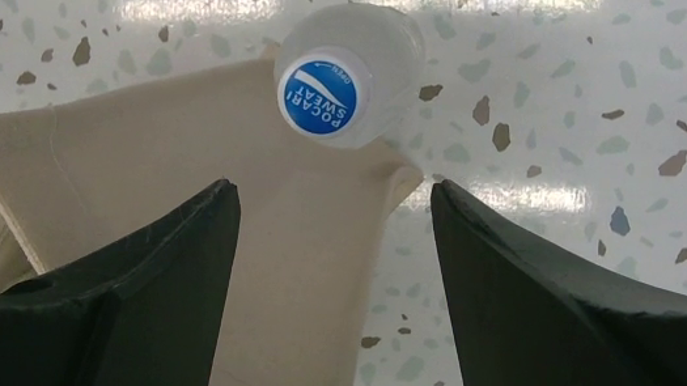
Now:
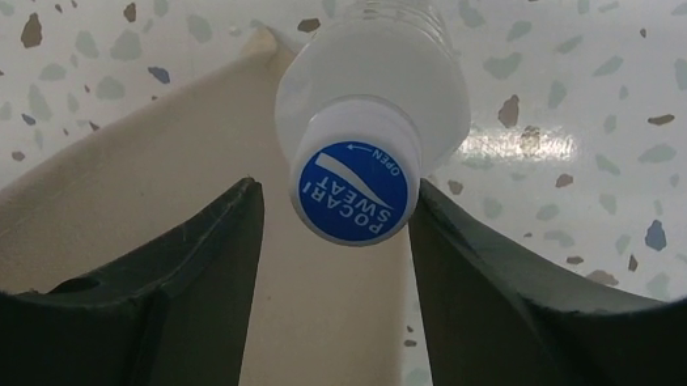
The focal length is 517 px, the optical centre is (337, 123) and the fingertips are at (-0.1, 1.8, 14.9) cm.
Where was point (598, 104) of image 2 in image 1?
[557, 102]
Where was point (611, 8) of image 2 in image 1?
[561, 20]
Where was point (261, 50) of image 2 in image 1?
[269, 58]
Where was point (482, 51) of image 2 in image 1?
[456, 59]
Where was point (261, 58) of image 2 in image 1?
[268, 62]
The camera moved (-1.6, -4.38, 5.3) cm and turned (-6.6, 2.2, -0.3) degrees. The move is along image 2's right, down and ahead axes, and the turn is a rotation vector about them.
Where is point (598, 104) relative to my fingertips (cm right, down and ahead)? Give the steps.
Match in image 1: (557, 102)
Lens distortion: small
With the camera's turn undone = (557, 102) rotated by (6.6, -2.2, 0.3) degrees = (536, 44)
Parallax in x = 536 - 598 = -62 px
Pixels from centre = 536 - 337 = 199 px
Depth = (focal length · move right - pixels from centre · move ahead) / parallax = (517 · (-1.6) - 199 · 5.3) / (-62) = (-827.2 - 1054.7) / (-62) = -1881.9 / (-62) = 30.4 cm
Right of the camera ≈ 15.6 cm
Down from the camera ≈ -1.1 cm
Offset = (right, down, depth) - fingertips = (15.6, -1.1, 30.4) - (-0.1, 1.8, 14.9) = (15.7, -2.9, 15.5) cm
Would closing now pinch that exact spot? no
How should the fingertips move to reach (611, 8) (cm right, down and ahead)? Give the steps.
Match in image 1: (561, 20)
Lens distortion: small
With the camera's turn undone = (561, 20) rotated by (6.6, -2.2, 0.3) degrees = (545, -40)
Parallax in x = 545 - 611 = -66 px
Pixels from centre = 545 - 337 = 208 px
Depth = (focal length · move right - pixels from centre · move ahead) / parallax = (517 · (-1.6) - 208 · 5.3) / (-66) = (-827.2 - 1102.4) / (-66) = -1929.6 / (-66) = 29.2 cm
Right of the camera ≈ 15.7 cm
Down from the camera ≈ -6.6 cm
Offset = (right, down, depth) - fingertips = (15.7, -6.6, 29.2) - (-0.1, 1.8, 14.9) = (15.8, -8.4, 14.3) cm
Would closing now pinch that exact spot? no
